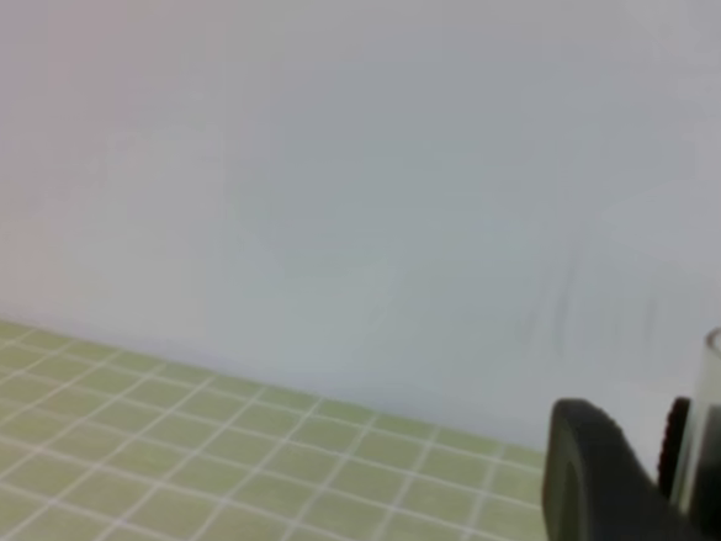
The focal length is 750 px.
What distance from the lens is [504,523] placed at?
0.457 meters

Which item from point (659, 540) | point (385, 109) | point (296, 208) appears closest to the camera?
point (659, 540)

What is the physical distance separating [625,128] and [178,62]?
317 millimetres

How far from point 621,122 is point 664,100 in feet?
0.087

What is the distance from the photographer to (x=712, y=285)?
0.476 meters

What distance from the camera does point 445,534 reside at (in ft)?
1.459

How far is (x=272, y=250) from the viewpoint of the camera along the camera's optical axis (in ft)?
1.910

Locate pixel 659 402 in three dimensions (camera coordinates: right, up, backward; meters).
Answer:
(0.201, -0.089, -0.507)

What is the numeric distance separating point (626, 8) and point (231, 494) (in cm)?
37.8

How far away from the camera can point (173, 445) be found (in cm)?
52.1

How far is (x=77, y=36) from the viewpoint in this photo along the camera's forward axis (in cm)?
58.4

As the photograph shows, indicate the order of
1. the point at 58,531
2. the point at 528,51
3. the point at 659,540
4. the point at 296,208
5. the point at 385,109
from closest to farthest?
the point at 659,540 < the point at 58,531 < the point at 528,51 < the point at 385,109 < the point at 296,208

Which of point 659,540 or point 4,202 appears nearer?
point 659,540

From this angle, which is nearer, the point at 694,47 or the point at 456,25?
the point at 694,47

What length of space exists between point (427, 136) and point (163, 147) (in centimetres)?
21.3

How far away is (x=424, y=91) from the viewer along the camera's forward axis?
1.653ft

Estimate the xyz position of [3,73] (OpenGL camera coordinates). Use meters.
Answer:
(-0.292, 0.161, -0.621)

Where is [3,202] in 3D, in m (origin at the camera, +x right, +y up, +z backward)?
(-0.315, 0.059, -0.664)

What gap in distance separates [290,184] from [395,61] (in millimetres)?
119

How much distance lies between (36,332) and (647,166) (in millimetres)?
535

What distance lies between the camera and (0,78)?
2.046ft

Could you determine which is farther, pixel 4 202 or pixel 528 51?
pixel 4 202

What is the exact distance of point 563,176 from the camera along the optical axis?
0.490m
